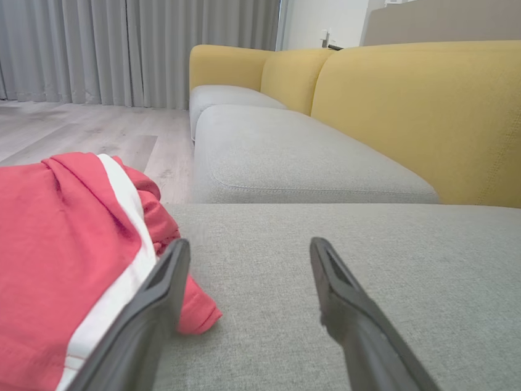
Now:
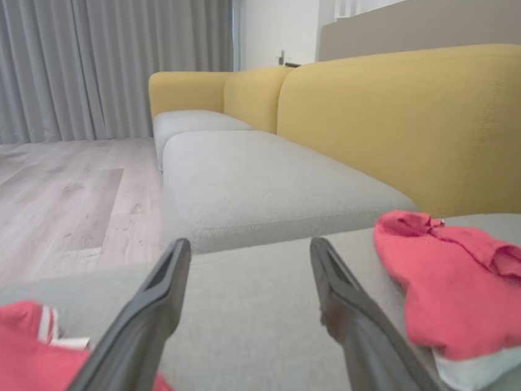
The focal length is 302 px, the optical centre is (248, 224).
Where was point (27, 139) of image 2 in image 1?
[69, 98]
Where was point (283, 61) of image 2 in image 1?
[327, 43]
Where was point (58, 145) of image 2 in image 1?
[98, 108]
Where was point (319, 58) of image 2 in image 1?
[363, 43]
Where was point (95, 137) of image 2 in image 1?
[133, 104]
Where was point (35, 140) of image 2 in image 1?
[76, 100]
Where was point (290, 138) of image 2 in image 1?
[322, 121]
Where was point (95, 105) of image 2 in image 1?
[136, 72]
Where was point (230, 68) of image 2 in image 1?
[272, 47]
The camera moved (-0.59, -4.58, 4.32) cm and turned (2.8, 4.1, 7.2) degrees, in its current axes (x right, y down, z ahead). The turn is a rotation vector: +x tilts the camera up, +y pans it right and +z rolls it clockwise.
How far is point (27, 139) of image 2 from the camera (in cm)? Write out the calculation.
Same point in image 1: (69, 98)
Lens distortion: too large to triangulate
Estimated depth ≈ 296.1 cm
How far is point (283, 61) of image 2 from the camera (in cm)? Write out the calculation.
Same point in image 1: (327, 43)
Lens distortion: small
Without the rotation = (327, 43) rotated by (-2.8, -4.1, -7.2) degrees = (281, 58)
Shift in y = 58 - 61 = -3 px, too small to triangulate
Estimated depth ≈ 209.1 cm
